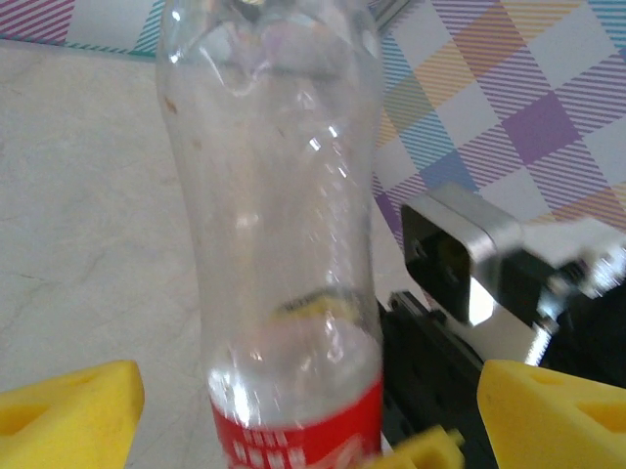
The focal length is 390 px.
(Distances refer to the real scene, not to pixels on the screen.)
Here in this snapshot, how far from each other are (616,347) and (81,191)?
0.45 meters

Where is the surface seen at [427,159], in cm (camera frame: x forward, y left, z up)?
(76.3, -24.0, 15.1)

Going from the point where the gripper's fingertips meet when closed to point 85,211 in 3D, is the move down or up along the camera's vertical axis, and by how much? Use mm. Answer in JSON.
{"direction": "up", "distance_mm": 61}

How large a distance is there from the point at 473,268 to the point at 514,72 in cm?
64.8

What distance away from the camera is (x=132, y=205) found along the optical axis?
436 millimetres

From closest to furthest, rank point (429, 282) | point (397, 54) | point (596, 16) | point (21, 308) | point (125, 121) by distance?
point (429, 282) < point (21, 308) < point (125, 121) < point (596, 16) < point (397, 54)

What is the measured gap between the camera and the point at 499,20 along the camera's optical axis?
2.071 ft

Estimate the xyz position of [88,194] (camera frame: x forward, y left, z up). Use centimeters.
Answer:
(40.8, 23.4, 4.4)

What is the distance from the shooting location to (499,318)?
0.15 metres

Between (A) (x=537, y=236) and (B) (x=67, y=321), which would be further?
(B) (x=67, y=321)

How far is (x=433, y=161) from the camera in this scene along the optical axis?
2.482ft

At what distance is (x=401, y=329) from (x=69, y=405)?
0.14 metres

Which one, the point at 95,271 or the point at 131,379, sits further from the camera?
the point at 95,271

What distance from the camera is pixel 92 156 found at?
42.7cm

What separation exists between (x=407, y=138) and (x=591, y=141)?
30.8cm

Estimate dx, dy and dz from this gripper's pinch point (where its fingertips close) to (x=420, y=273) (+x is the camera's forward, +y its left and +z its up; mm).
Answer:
(72, -48, 19)

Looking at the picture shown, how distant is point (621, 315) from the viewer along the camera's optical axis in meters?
0.13

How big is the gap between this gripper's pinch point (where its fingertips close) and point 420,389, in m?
0.10

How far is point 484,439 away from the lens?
0.422 feet

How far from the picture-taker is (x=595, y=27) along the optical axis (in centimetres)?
55.9

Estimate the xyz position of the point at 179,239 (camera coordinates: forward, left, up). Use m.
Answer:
(0.457, 0.152, -0.005)

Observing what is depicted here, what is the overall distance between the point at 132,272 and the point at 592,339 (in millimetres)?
395

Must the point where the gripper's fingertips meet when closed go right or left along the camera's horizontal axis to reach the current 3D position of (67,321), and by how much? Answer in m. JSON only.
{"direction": "left", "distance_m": 0.221}

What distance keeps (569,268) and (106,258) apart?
399mm

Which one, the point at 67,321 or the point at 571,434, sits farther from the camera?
the point at 67,321

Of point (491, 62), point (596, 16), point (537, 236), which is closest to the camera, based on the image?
point (537, 236)

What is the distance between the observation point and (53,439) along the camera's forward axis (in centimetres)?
6.2
